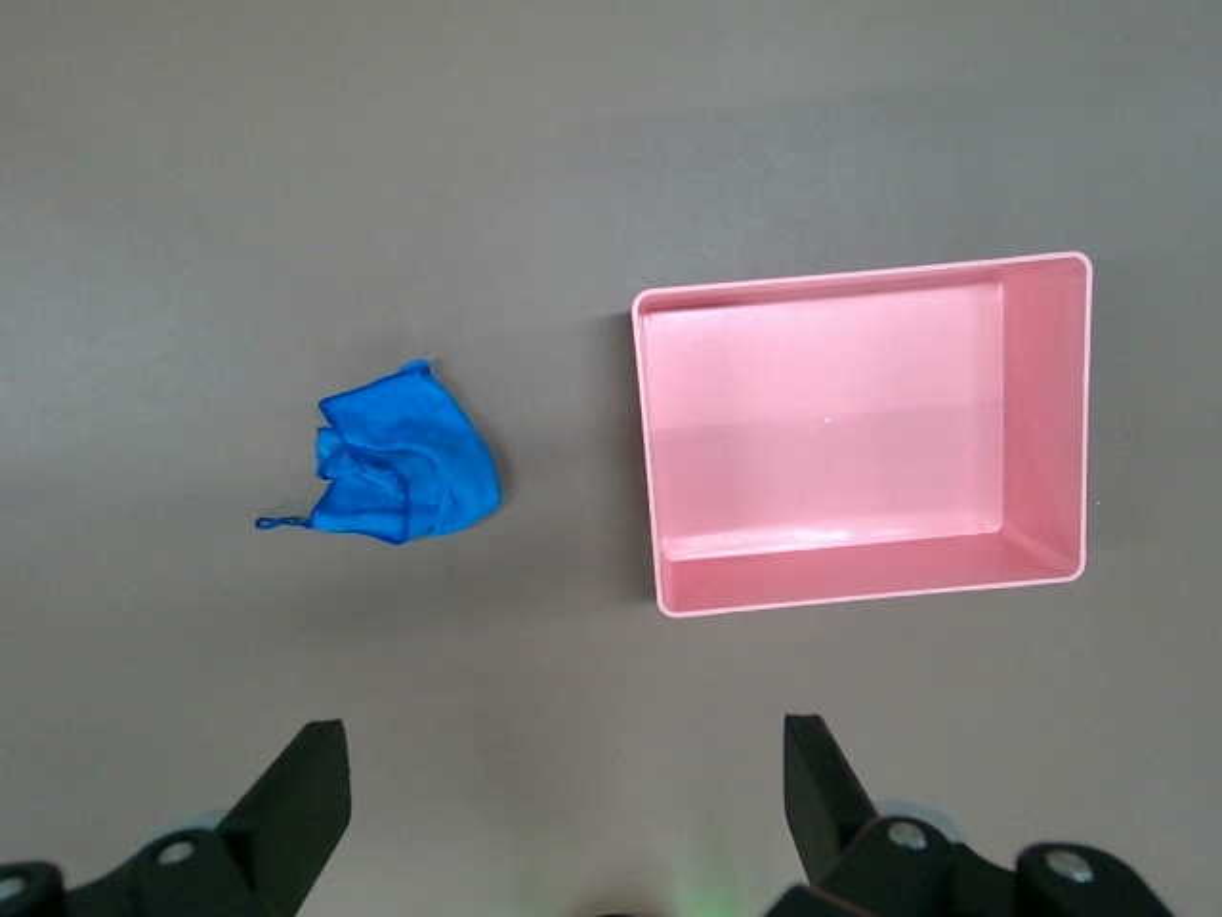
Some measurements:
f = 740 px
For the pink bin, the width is 331 mm.
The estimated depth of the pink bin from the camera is 627 mm.
